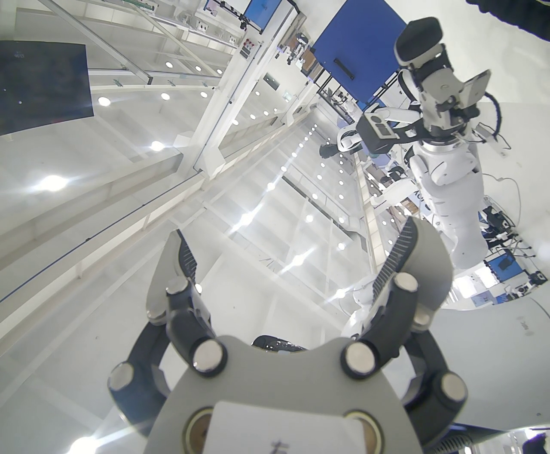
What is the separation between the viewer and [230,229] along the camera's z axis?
17.435 ft

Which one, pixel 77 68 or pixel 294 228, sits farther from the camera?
pixel 294 228

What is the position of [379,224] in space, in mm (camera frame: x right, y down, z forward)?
(2909, 279, 5971)

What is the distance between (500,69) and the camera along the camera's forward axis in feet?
1.208

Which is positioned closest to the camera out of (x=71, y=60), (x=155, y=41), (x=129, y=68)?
(x=71, y=60)

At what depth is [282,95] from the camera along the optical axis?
22.491 feet

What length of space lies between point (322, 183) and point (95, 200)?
236.39 inches

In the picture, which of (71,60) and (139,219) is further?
(139,219)

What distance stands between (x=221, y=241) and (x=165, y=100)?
4185 mm

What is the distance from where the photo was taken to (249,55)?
4.382 meters

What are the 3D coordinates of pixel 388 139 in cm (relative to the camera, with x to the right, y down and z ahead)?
(16.2, -11.1, 30.4)

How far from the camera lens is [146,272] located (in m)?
4.161

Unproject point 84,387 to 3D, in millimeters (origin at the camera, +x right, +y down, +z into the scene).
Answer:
(-3248, 2883, 2971)

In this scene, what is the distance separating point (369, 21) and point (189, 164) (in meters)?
5.907

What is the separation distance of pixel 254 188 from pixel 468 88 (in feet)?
19.678

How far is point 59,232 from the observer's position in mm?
3439

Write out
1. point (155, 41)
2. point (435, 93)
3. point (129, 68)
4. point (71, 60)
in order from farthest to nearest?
1. point (155, 41)
2. point (129, 68)
3. point (71, 60)
4. point (435, 93)

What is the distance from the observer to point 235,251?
4881mm

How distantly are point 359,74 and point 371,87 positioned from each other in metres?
0.089

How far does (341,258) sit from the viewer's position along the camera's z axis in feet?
18.583

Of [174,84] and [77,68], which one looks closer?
[77,68]

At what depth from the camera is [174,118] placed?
550.1 centimetres

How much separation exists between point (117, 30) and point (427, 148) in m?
7.004
